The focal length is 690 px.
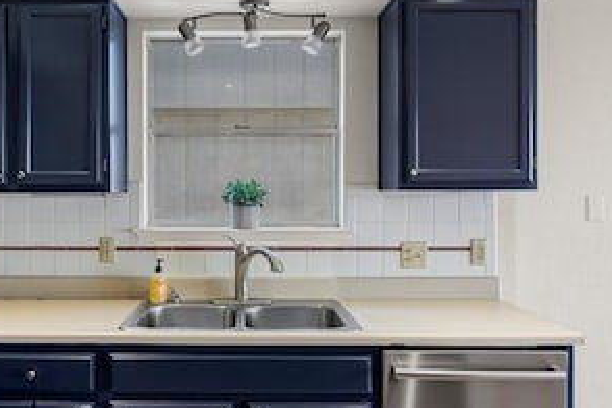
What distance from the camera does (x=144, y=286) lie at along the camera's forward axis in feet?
9.22

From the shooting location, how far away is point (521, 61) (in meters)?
2.56

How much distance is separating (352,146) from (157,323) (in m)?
1.08

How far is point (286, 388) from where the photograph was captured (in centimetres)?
219

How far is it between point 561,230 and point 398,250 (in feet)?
2.26

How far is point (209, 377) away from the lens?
2.18 meters

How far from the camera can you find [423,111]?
2.56 m

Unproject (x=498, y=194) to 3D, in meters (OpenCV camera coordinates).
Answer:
(0.78, -0.04, 2.92)

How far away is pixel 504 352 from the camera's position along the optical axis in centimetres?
222

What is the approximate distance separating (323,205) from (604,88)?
1.25 m

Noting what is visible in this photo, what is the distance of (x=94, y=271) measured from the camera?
2801 mm

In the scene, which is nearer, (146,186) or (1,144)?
(1,144)

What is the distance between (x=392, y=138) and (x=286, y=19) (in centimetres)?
69

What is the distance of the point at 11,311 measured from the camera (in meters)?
2.46

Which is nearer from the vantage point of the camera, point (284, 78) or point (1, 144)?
point (1, 144)

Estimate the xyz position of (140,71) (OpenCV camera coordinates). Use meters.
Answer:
(-0.70, -0.56, 2.82)

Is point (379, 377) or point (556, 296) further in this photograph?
point (556, 296)

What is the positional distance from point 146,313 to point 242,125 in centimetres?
89

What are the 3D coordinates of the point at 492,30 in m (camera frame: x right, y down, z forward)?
(0.67, -0.63, 2.56)

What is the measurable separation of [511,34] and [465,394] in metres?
1.28

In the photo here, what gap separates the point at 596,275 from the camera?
300cm
